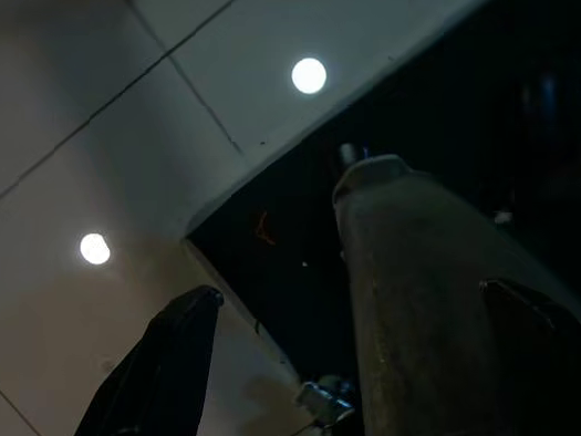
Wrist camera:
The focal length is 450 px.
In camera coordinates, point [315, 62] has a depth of 65.5 cm.
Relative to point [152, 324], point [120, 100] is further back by 59.1 cm.
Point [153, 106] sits 67.9 cm from the camera.
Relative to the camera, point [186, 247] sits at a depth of 70.5 cm.
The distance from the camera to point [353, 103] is 66.3 cm.
